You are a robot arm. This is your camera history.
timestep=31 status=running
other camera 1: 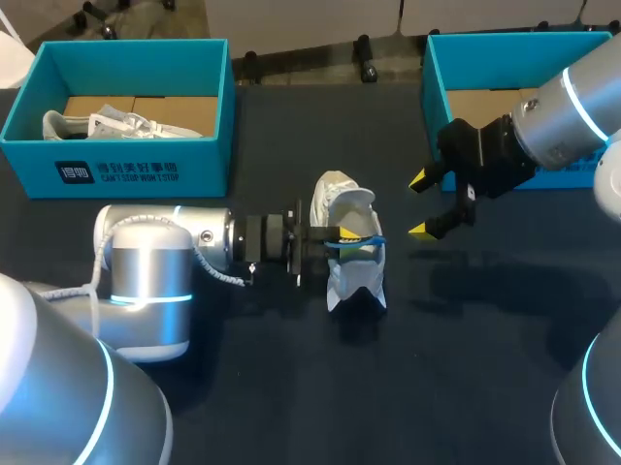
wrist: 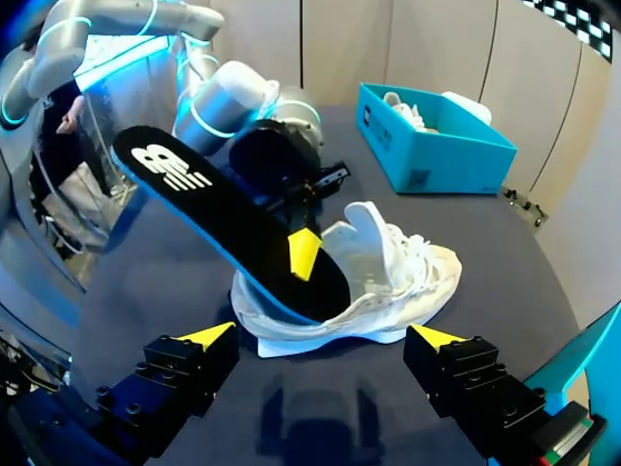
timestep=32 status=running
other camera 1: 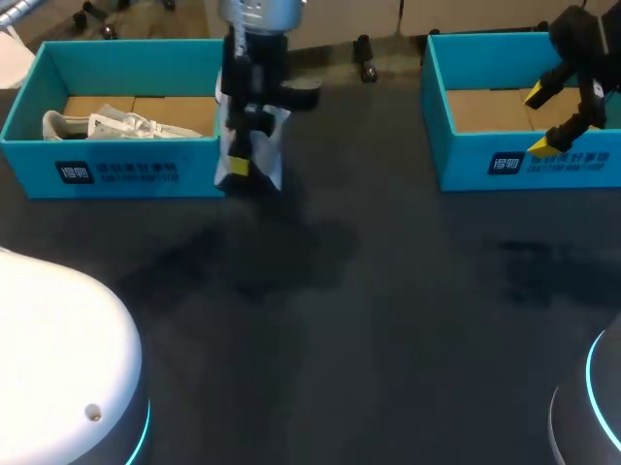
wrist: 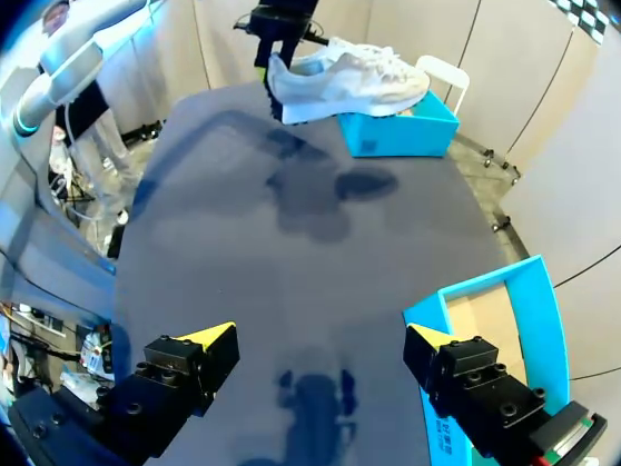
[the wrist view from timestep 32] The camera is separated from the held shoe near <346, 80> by 0.298 m.
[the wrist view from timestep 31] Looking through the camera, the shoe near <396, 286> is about 0.201 m away.
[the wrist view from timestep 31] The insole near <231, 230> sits 0.147 m from the camera.
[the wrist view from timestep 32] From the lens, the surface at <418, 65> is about 1.361 m away.
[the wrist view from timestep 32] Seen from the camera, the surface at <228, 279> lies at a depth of 0.435 m.
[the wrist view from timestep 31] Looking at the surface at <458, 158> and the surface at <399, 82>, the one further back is the surface at <399, 82>.
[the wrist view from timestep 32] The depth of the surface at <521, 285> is 0.358 m.
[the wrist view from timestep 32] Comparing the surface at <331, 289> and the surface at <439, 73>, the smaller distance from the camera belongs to the surface at <331, 289>.
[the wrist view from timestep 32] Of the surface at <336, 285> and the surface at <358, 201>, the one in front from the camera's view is the surface at <336, 285>.
